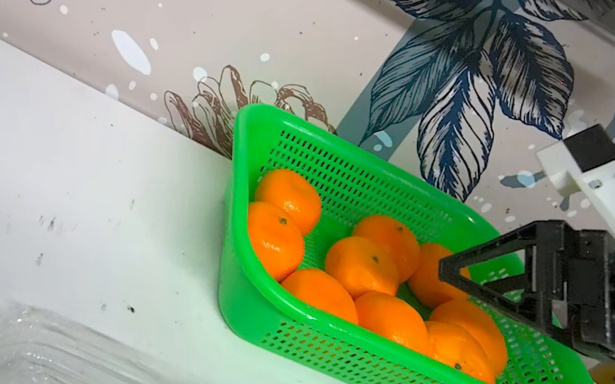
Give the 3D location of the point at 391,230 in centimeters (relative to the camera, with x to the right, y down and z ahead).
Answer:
(8.8, 3.8, 59.2)

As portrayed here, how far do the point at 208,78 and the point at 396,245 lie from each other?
287 mm

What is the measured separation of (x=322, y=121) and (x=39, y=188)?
369mm

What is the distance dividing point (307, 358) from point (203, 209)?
177mm

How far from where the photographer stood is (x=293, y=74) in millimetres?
600

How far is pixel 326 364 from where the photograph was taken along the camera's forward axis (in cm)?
44.2

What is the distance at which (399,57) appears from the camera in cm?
60.4

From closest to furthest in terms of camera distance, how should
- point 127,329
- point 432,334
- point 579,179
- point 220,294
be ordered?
point 127,329 < point 579,179 < point 220,294 < point 432,334

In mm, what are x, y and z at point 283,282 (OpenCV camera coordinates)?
(-27, 76, 456)

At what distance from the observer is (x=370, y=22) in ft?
1.89

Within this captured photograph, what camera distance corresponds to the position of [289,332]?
0.41 meters

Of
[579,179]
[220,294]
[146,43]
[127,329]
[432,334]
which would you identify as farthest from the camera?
[146,43]

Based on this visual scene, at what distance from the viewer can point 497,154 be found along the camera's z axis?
2.287 feet

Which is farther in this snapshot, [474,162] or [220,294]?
[474,162]

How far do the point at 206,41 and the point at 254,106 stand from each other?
111mm

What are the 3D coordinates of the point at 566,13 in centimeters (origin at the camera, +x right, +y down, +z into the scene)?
(27.6, -18.9, 59.9)

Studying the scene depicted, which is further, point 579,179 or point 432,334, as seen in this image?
point 432,334

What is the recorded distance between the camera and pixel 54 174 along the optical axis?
41.5 centimetres

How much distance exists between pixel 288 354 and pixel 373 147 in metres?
0.32

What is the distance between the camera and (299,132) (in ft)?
1.85

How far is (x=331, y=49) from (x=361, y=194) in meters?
0.17

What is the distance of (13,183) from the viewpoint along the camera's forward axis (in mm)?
380
